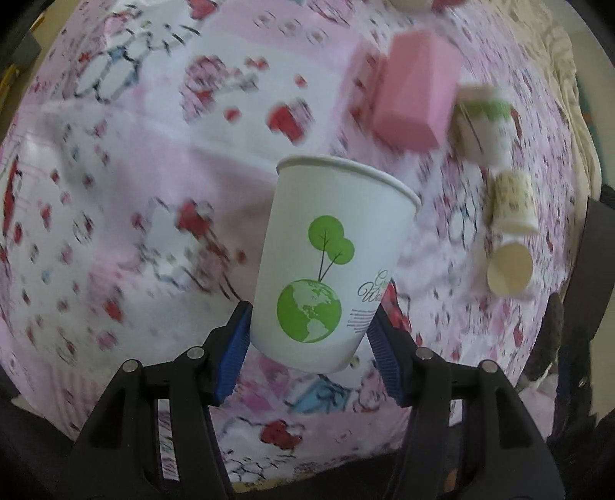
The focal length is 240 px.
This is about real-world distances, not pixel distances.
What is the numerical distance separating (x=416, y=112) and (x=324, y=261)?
4.57 inches

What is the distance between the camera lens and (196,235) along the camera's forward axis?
13.1 centimetres

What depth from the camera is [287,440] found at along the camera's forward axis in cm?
15.6

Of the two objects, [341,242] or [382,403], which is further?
[382,403]

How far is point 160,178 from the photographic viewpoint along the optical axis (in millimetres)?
115

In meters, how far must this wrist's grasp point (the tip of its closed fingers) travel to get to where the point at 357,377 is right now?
0.09

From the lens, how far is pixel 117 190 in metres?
0.10

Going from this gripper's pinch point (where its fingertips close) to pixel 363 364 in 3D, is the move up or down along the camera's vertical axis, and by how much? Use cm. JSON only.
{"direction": "down", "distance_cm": 5.9}

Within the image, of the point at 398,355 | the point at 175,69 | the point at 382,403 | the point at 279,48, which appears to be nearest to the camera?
the point at 398,355

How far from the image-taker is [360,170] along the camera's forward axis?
7.4 centimetres

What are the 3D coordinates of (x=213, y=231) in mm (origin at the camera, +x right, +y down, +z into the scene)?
(-57, -9, 135)

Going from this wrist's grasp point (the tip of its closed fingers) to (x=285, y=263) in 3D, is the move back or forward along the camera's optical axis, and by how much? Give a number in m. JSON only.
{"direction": "back", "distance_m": 0.044}

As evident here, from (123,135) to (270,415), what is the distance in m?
0.22

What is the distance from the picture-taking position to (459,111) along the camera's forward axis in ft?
0.54

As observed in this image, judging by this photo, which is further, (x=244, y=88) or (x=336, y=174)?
(x=244, y=88)

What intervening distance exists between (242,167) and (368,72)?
132mm

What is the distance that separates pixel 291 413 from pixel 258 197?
0.534 feet

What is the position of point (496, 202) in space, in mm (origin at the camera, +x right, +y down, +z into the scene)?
(225, -53, 215)

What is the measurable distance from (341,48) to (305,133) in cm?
9.1

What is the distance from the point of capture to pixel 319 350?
0.09 metres

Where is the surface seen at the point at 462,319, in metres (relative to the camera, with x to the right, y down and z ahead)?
(0.184, 0.088, 0.231)

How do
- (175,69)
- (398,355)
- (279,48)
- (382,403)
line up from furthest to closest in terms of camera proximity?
1. (382,403)
2. (279,48)
3. (175,69)
4. (398,355)

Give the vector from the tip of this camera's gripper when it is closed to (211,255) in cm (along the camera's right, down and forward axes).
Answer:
(-5.9, -2.9, 0.5)

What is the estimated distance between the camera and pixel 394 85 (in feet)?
0.42

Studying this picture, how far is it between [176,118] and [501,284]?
35.4 centimetres

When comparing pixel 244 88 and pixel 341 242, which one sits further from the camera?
pixel 244 88

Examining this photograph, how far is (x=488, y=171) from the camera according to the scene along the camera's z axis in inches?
8.74
